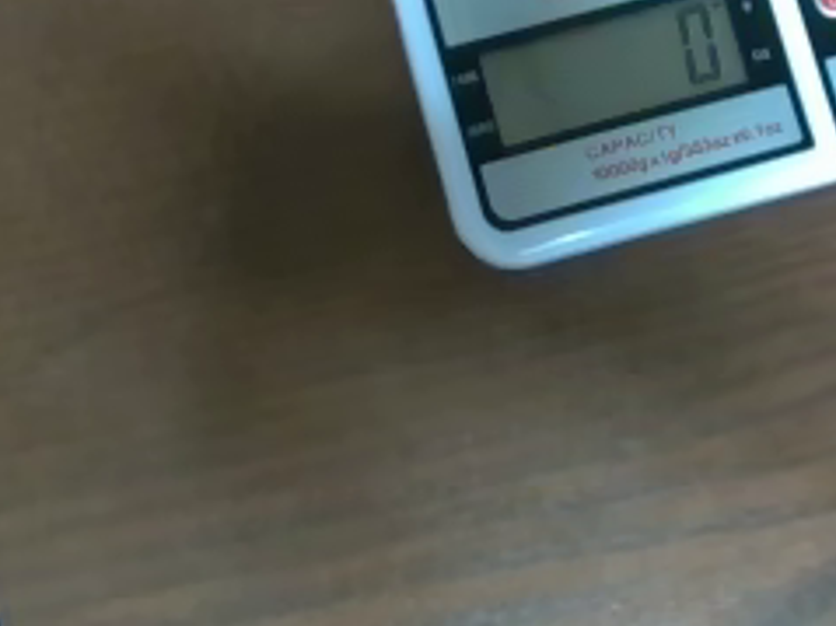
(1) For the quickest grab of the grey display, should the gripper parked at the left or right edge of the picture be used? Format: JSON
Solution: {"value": "right"}
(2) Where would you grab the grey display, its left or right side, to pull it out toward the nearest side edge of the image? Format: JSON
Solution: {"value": "right"}
